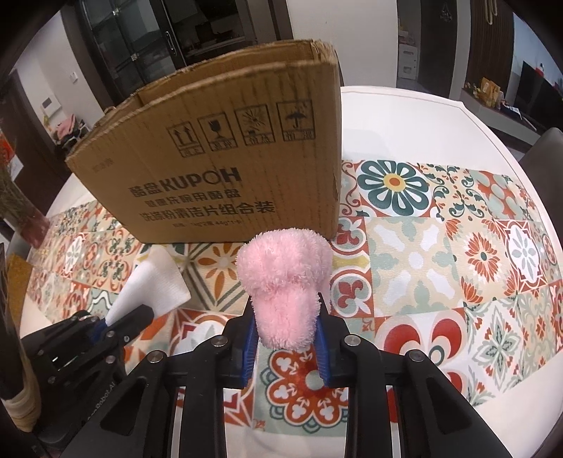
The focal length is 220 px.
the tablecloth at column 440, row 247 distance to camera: 7 inches
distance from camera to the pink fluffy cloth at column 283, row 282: 4 inches
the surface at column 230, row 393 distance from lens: 6 inches
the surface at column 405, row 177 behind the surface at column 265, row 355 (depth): 3 inches
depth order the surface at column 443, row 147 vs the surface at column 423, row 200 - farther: the surface at column 443, row 147
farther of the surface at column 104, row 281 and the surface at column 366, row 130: the surface at column 366, row 130
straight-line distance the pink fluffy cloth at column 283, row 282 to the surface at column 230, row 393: 5 inches
